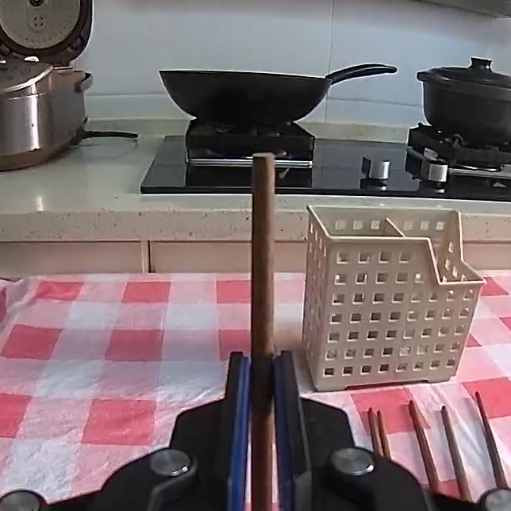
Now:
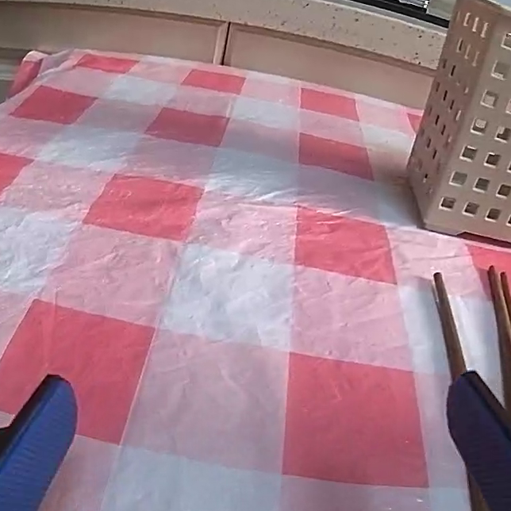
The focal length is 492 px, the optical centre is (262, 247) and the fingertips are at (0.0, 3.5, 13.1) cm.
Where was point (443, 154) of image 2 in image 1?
[316, 339]
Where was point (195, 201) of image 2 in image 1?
[152, 412]
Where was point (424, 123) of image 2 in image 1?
[306, 307]
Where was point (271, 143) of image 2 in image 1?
[198, 346]
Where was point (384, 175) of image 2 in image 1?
[286, 350]
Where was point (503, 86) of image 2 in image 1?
[346, 288]
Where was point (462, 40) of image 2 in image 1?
[315, 252]
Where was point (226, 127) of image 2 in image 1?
[163, 339]
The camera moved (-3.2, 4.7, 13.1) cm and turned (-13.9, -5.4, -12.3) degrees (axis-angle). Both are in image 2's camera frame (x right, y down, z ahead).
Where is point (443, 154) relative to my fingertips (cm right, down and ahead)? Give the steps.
Match in image 1: (316, 339)
Lens distortion: too large to triangulate
Estimated depth ≈ 27.9 cm
Right of the camera ≈ 11.0 cm
Down from the camera ≈ -5.6 cm
From the fingertips = (right, down, depth) - fingertips = (11.0, -5.6, 27.9) - (0.0, 3.5, 13.1) = (11.0, -9.1, 14.8) cm
Would closing now pinch that exact spot? no
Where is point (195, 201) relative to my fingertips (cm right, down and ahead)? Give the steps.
Match in image 1: (152, 412)
Lens distortion: too large to triangulate
Estimated depth ≈ 27.7 cm
Right of the camera = (x - centre x) × depth / focal length = (195 - 262) × 27.7 / 492 = -3.8 cm
Down from the camera = (y - centre y) × depth / focal length = (201 - 247) × 27.7 / 492 = -2.6 cm
From the fingertips = (right, down, depth) - fingertips = (-3.8, -2.6, 27.7) - (0.0, 3.5, 13.1) = (-3.8, -6.1, 14.6) cm
Would closing now pinch that exact spot? no
